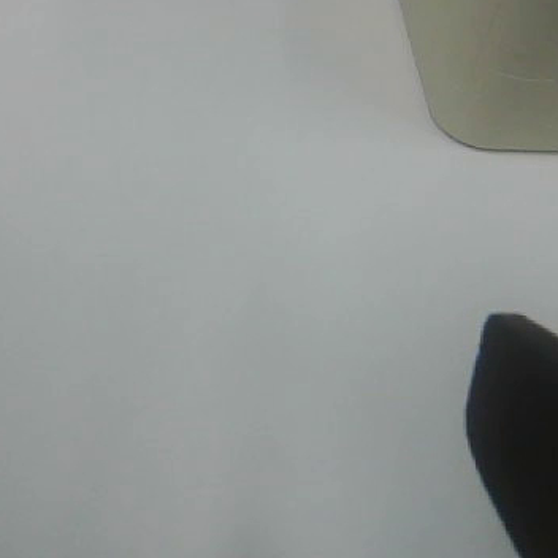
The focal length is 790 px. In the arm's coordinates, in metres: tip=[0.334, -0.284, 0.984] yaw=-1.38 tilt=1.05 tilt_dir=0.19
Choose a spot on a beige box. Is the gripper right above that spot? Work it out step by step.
Beige box: pixel (541, 3)
Going straight down, the gripper lands: below the image
Error right in the image ≈ 0.175 m
Error up in the image ≈ 0.247 m
Image right, in the arm's axes = (cos(yaw), sin(yaw)) = (cos(-1.38), sin(-1.38)) = (0.190, -0.982)
Image up, in the arm's axes = (-sin(yaw), cos(yaw)) = (0.982, 0.190)
Move = error right × image right + error up × image up = 0.175 × (0.190, -0.982) + 0.247 × (0.982, 0.190) = (0.276, -0.125) m
New position = tip + move = (0.334, -0.284) + (0.276, -0.125) = (0.610, -0.409) m
Distance to move = √(0.276² + (-0.125)²) = 0.303 m
Lined up (within 0.02 m)? 0.303 ≥ 0.02, so no
